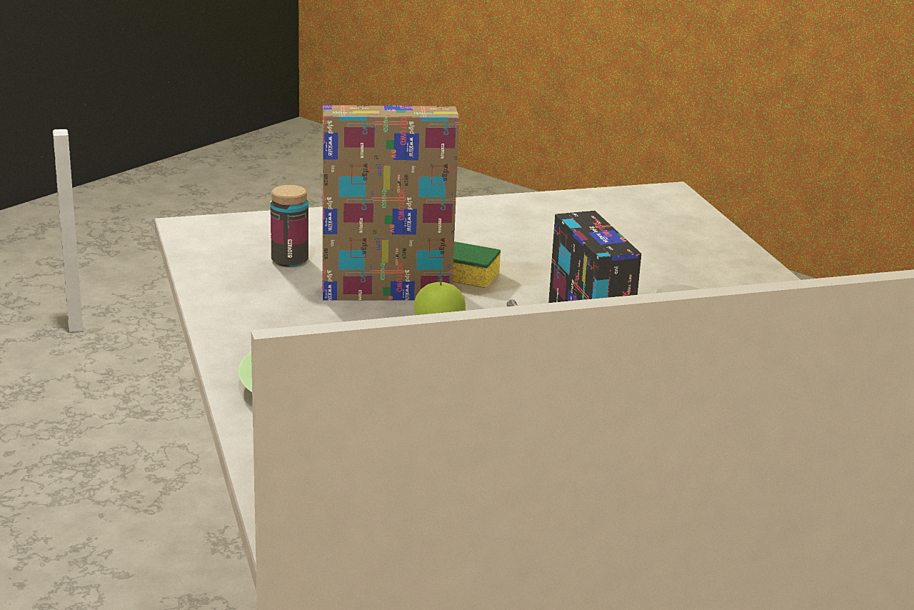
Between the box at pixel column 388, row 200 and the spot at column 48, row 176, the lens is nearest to the box at pixel column 388, row 200.
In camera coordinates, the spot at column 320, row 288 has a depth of 2.32 m.
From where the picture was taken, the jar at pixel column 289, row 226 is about 2.36 m away.
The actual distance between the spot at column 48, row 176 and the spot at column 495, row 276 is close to 2.68 m.
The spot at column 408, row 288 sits 2.29 m from the camera.
